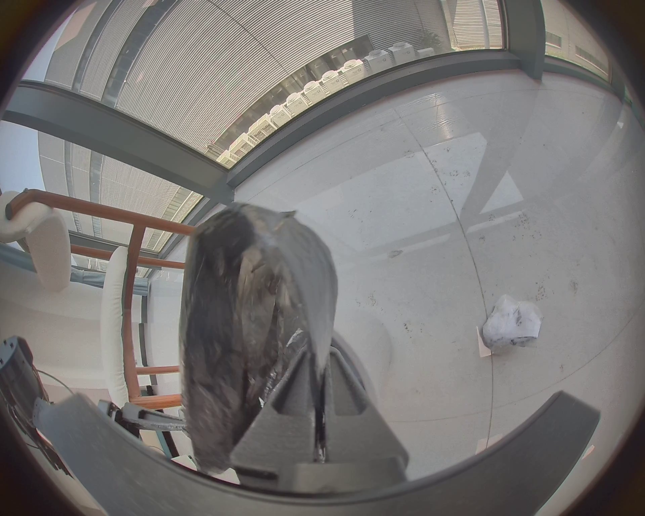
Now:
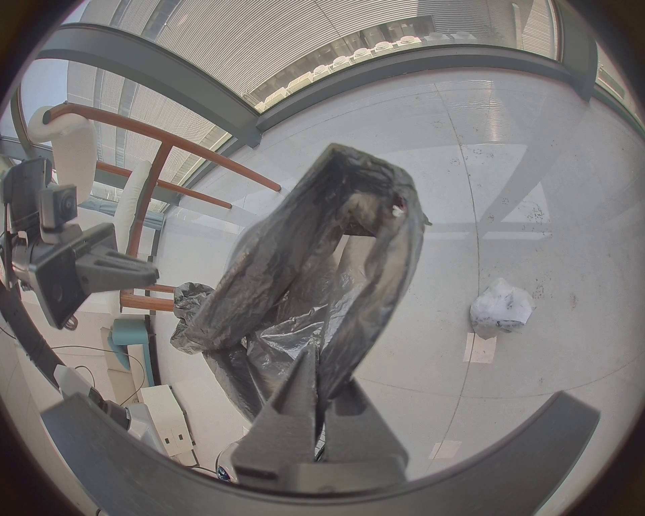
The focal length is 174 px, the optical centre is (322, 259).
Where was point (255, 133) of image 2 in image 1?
[227, 190]
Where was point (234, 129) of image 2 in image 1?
[204, 189]
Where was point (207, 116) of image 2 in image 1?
[175, 181]
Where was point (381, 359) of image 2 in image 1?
[409, 400]
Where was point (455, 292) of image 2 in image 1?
[464, 320]
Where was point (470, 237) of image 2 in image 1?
[466, 263]
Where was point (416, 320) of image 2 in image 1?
[433, 357]
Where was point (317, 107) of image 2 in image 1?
[285, 155]
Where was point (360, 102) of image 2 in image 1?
[327, 144]
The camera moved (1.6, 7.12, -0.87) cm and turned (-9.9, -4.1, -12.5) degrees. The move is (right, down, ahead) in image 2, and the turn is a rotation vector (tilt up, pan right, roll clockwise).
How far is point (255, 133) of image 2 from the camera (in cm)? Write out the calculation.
Same point in image 1: (227, 190)
Lens distortion: too large to triangulate
Depth ≈ 70.4 cm
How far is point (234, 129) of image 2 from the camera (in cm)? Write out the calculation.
Same point in image 1: (204, 189)
Lens distortion: too large to triangulate
Depth ≈ 62.1 cm
